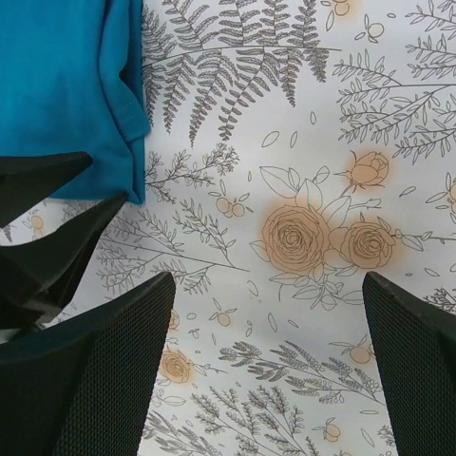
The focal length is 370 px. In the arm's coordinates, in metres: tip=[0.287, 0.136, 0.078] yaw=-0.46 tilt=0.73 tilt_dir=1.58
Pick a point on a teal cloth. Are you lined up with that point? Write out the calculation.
Teal cloth: pixel (54, 66)
Going straight down, the gripper lands at: (314, 240)
Gap right in the picture ~ -0.147 m
Gap up in the picture ~ 0.097 m
Picture right, in the arm's axes = (cos(yaw), sin(yaw)) = (cos(-0.46), sin(-0.46)) = (0.896, -0.444)
Picture up, in the arm's axes = (-sin(yaw), cos(yaw)) = (0.444, 0.896)
Move = gap right * picture right + gap up * picture up = -0.147 * (0.896, -0.444) + 0.097 * (0.444, 0.896) = (-0.089, 0.152) m
Goal = tip + move = (0.287, 0.136) + (-0.089, 0.152) = (0.198, 0.288) m
Length of the move = sqrt((-0.089)**2 + 0.152**2) = 0.176 m
Lined up (within 0.02 m)? 0.176 >= 0.02, so no
